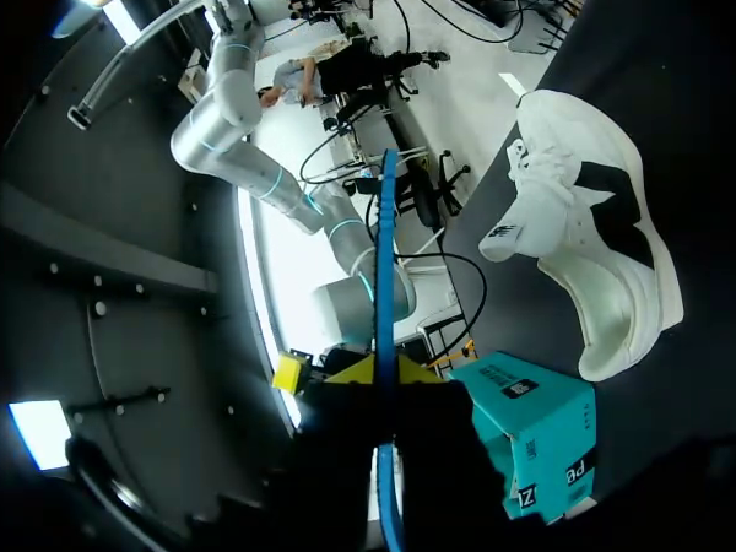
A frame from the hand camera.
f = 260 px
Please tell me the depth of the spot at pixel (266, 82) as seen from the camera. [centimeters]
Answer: 348.0 centimeters, roughly.
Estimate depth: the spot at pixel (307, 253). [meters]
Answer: 3.322 meters, roughly.
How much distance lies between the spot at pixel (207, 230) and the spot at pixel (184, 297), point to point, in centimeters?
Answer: Approximately 112.4 centimeters.
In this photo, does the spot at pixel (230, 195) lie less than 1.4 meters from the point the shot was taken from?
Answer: no
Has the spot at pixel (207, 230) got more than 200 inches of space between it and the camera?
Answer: no
